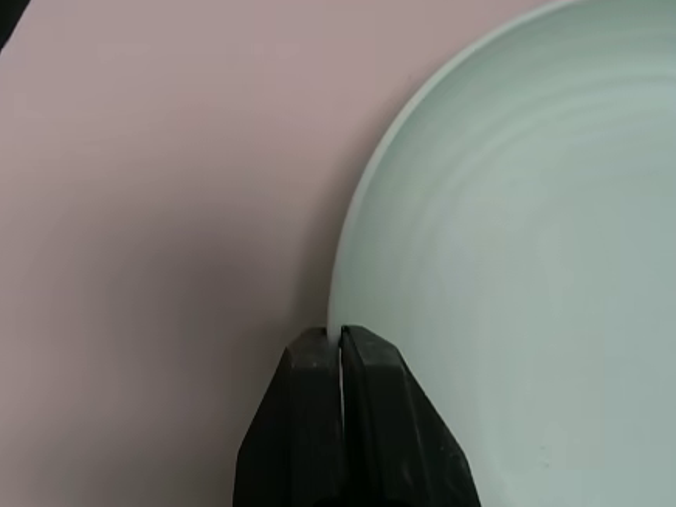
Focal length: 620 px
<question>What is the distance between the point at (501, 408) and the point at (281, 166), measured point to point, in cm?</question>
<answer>8.1 cm</answer>
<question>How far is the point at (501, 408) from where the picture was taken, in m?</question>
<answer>0.137 m</answer>
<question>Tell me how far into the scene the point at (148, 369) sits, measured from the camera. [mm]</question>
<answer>145 mm</answer>
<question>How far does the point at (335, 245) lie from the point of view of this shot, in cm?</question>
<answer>16.1 cm</answer>
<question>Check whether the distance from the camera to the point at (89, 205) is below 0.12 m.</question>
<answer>Nope</answer>
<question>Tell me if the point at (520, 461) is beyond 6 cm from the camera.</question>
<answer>Yep</answer>
